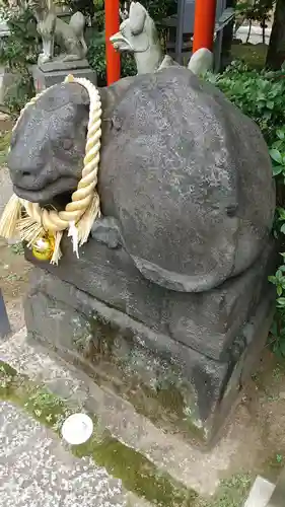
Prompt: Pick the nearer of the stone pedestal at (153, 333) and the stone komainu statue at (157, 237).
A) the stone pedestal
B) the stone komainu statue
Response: B) the stone komainu statue

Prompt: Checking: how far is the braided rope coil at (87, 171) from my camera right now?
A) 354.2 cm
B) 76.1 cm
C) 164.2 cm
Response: C) 164.2 cm

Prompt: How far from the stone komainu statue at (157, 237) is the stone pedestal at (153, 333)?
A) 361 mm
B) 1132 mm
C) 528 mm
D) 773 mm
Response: A) 361 mm

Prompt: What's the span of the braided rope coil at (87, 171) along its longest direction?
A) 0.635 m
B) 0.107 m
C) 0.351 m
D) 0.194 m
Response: C) 0.351 m

